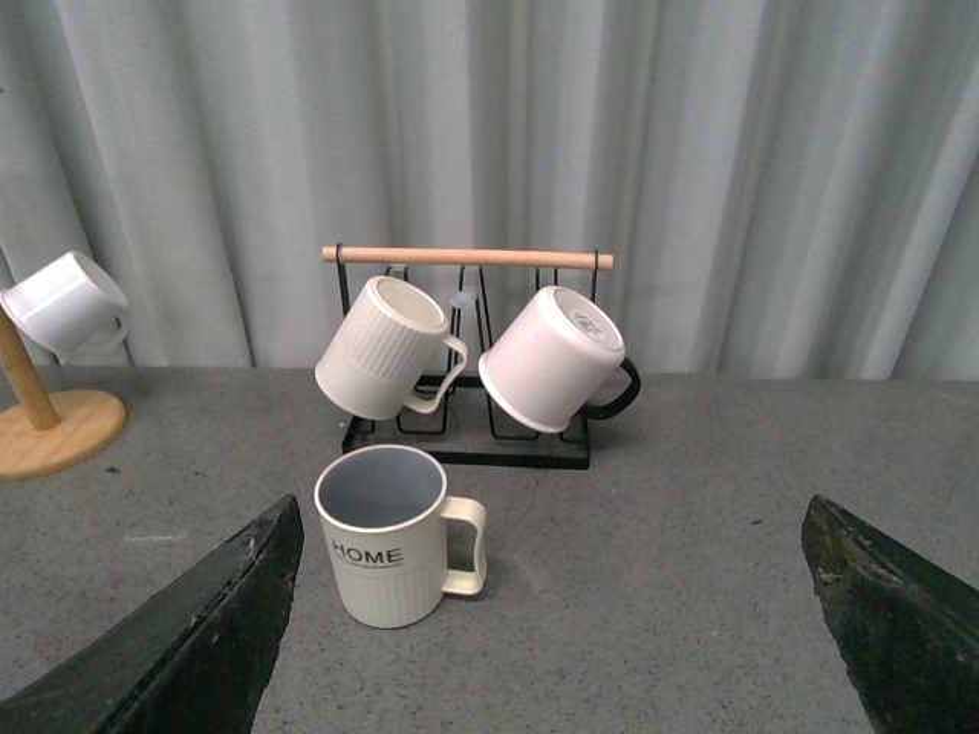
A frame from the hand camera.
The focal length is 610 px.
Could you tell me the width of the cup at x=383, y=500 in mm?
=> 98 mm
